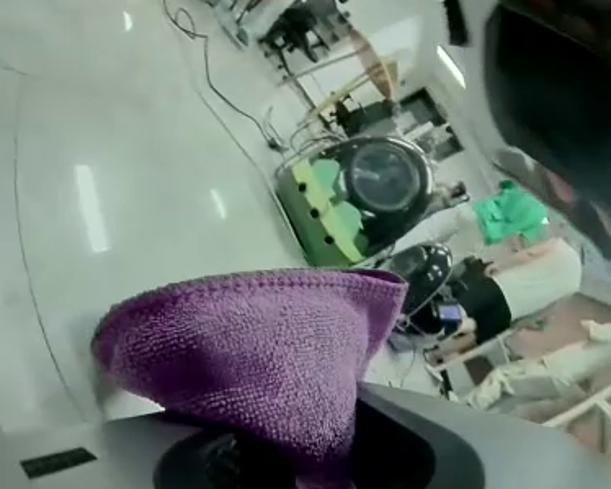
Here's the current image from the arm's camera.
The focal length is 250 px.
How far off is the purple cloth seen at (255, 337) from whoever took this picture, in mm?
About 71 millimetres
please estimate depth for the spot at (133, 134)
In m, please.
About 0.320 metres
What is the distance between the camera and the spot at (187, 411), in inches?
About 2.7 inches
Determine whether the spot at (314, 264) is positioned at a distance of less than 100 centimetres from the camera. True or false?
True
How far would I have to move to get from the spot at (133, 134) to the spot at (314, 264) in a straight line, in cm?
About 48.6 centimetres
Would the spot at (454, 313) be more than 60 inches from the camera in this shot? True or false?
False
